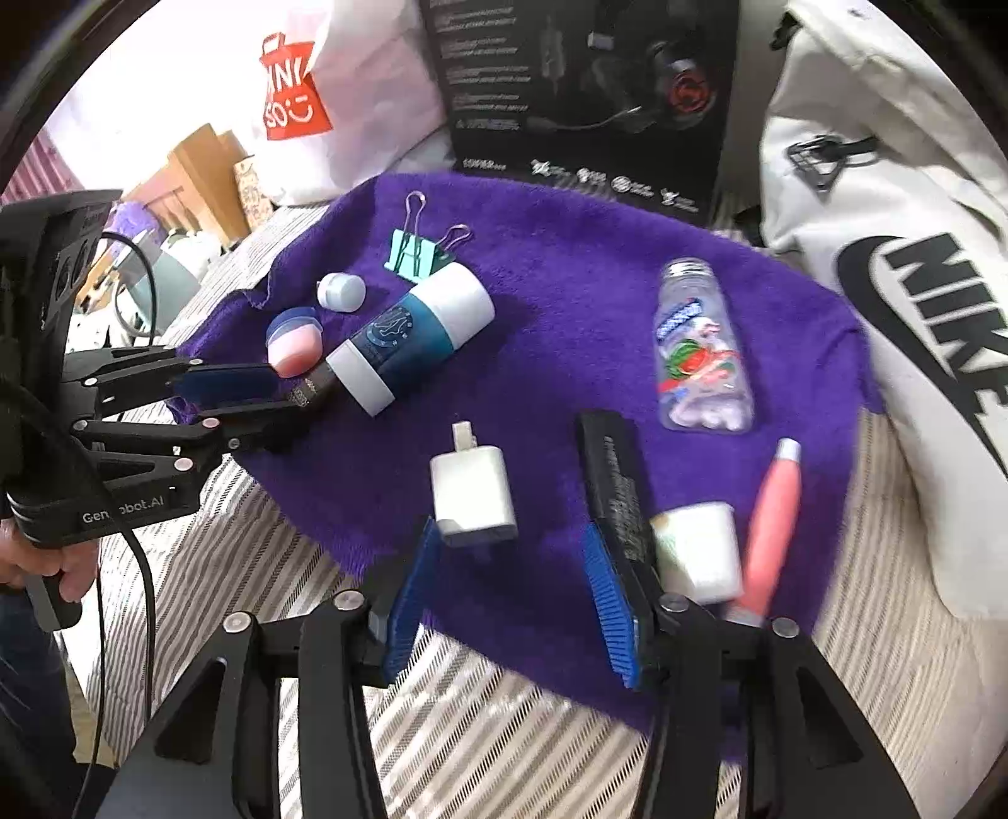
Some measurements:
Sliding the towel near (567, 265) over to the pink tube would move it in the image in this vertical direction: down.
Pushing the black bar to the towel near (567, 265) moves it, in depth from the camera, farther
To bring the pink tube to the horizontal middle of the image, push it to the left.
The black bar is placed, relative to the pink tube, to the left in this shot.
Distance to the camera of the towel near (567, 265), compared with the white charger plug: farther.
Which way the pink tube moves to reach the towel near (567, 265), left or right in the image: left.
Toward the towel near (567, 265), the black bar must move in the image in this vertical direction: up.
